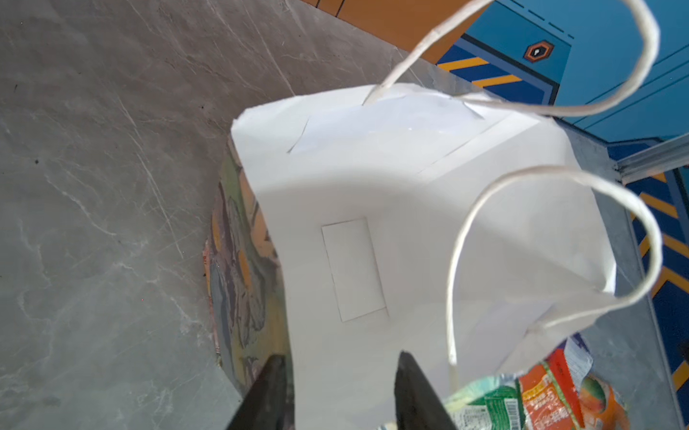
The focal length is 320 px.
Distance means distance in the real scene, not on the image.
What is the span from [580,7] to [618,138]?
402mm

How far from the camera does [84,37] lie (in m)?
0.355

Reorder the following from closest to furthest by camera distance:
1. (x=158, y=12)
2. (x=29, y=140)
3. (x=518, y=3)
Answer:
(x=29, y=140), (x=158, y=12), (x=518, y=3)

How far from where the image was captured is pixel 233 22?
0.439 meters

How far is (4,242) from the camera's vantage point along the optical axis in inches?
11.37

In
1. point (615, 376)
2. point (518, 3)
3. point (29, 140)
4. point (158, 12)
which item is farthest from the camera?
point (615, 376)

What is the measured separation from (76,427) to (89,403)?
1.7 centimetres

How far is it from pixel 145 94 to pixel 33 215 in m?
0.159

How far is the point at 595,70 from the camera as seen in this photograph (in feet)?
1.875

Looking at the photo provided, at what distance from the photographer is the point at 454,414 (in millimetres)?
369

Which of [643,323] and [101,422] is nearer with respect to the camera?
[101,422]

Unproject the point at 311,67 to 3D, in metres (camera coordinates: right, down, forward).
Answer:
(-0.050, -0.210, 0.475)

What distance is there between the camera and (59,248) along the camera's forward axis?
30.4 cm

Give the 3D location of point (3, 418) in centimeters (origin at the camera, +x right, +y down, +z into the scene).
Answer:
(-26.9, 14.9, 26.7)

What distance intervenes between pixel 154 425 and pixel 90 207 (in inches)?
7.95

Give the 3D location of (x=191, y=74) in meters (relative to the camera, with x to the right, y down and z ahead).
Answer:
(-0.194, -0.167, 0.396)

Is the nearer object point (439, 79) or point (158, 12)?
point (158, 12)

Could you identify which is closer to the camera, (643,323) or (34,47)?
(34,47)

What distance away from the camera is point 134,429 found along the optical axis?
0.297m

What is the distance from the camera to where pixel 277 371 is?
0.291 feet

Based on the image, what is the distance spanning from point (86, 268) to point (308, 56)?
1.218ft

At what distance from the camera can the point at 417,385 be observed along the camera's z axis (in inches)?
3.22
